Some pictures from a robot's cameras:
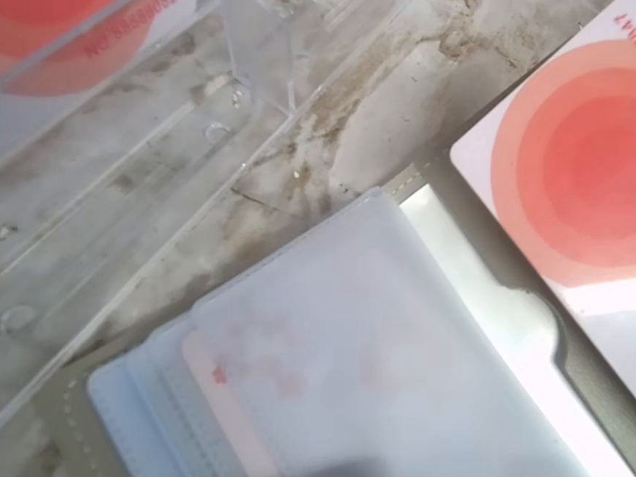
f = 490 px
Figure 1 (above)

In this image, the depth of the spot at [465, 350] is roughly 110 millimeters.
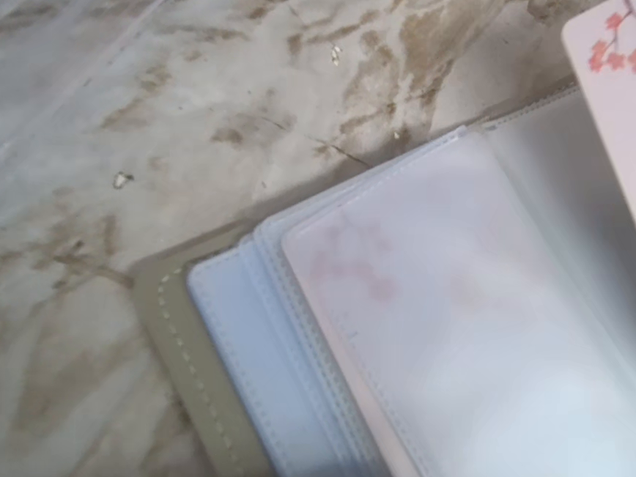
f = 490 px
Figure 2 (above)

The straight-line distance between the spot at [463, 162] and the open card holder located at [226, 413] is 74 millimeters.
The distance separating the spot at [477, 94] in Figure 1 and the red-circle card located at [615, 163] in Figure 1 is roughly 69 millimeters.
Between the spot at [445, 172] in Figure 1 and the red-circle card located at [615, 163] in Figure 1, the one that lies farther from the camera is the spot at [445, 172] in Figure 1.
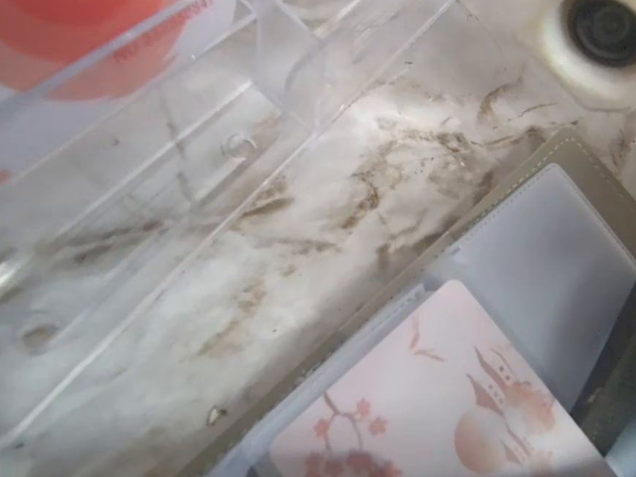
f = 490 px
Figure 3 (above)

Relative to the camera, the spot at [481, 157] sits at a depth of 155 millimeters.
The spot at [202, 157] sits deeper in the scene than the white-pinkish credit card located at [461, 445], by 33 millimeters.
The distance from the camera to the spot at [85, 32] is 94 millimeters.
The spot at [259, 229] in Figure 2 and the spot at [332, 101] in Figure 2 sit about 44 millimeters from each other.
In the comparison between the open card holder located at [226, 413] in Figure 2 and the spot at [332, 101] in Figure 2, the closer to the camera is the open card holder located at [226, 413] in Figure 2.
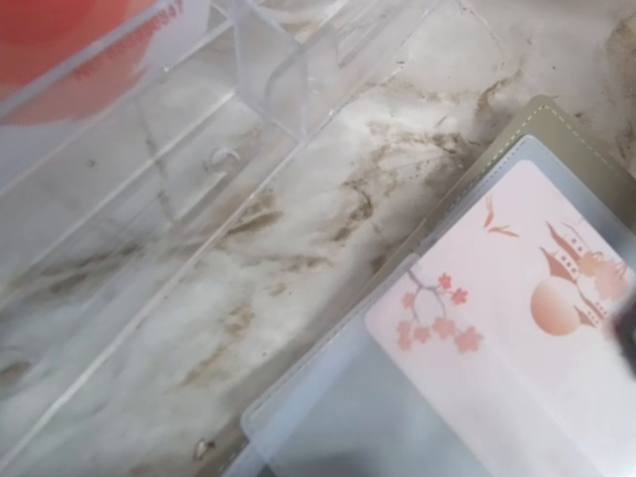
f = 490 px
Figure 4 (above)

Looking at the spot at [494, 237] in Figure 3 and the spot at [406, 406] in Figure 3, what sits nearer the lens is the spot at [406, 406] in Figure 3.
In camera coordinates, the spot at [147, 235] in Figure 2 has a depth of 113 millimeters.
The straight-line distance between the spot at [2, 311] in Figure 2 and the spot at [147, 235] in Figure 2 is 28 millimeters.
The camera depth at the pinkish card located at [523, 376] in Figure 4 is 106 millimeters.
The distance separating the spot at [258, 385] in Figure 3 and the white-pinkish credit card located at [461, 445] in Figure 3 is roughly 46 millimeters.
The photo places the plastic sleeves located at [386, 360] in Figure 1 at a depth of 108 millimeters.
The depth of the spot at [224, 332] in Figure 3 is 116 millimeters.
